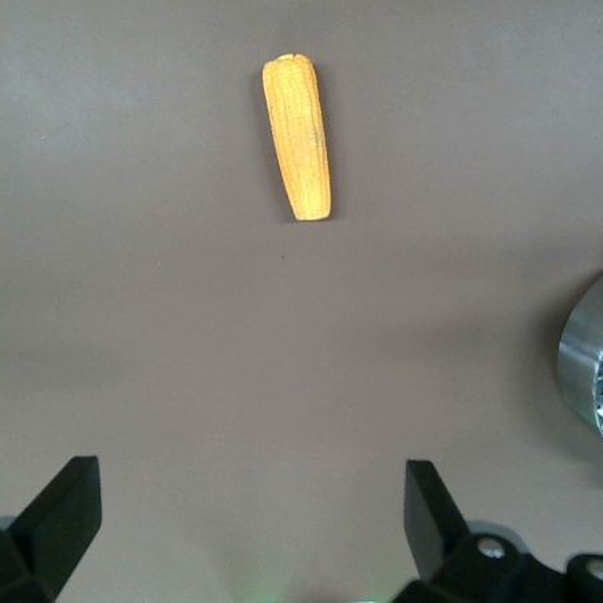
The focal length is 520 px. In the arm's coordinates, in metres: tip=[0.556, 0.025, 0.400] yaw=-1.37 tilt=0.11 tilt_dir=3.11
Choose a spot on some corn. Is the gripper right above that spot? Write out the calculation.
Corn: pixel (290, 79)
Spot straight below the gripper: (286, 256)
Error right in the image: about 0.006 m
Error up in the image: about 0.170 m
Image right, in the arm's axes = (cos(yaw), sin(yaw)) = (cos(-1.37), sin(-1.37)) = (0.199, -0.980)
Image up, in the arm's axes = (-sin(yaw), cos(yaw)) = (0.980, 0.199)
Move = error right * image right + error up * image up = 0.006 * (0.199, -0.980) + 0.170 * (0.980, 0.199) = (0.168, 0.028) m
New position = tip + move = (0.556, 0.025) + (0.168, 0.028) = (0.724, 0.053) m
Distance to move = sqrt(0.168^2 + 0.028^2) = 0.170 m
Lined up (within 0.02 m)? 0.170 >= 0.02, so no
